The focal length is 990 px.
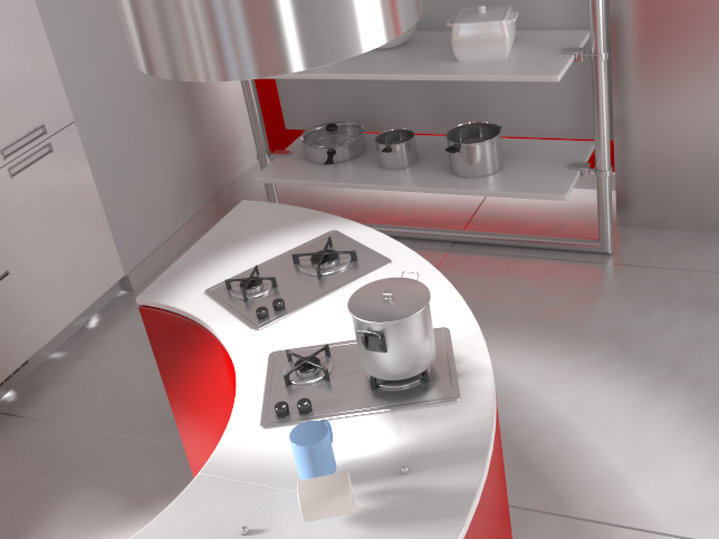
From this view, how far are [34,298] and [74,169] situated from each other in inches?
22.9

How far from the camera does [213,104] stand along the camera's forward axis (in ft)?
17.0

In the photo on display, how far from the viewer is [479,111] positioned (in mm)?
4579

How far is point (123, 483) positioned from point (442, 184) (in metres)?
1.77

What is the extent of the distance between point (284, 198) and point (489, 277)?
147 centimetres

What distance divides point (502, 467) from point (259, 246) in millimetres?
1093

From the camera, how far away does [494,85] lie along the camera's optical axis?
4.48m

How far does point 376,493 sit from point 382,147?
261cm

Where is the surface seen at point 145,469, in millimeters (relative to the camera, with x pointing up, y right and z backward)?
(-711, -758, -3573)

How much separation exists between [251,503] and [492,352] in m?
1.95

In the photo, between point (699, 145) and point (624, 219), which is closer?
point (699, 145)

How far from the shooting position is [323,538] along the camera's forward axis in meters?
1.91

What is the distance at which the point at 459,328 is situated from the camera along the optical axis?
96.4 inches

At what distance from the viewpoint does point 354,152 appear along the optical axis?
181 inches

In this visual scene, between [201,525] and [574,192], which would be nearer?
[201,525]

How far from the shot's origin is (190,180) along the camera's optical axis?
5061 mm

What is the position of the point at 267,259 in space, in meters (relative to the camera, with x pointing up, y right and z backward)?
(0.03, -0.27, -2.92)

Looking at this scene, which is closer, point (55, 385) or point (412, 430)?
point (412, 430)

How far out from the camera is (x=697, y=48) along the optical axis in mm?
3940

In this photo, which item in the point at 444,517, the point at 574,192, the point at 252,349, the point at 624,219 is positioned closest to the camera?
the point at 444,517

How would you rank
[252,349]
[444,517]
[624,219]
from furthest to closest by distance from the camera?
[624,219], [252,349], [444,517]

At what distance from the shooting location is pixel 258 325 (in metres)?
2.60

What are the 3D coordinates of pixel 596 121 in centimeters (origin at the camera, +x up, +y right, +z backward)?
(61, 97, -399)
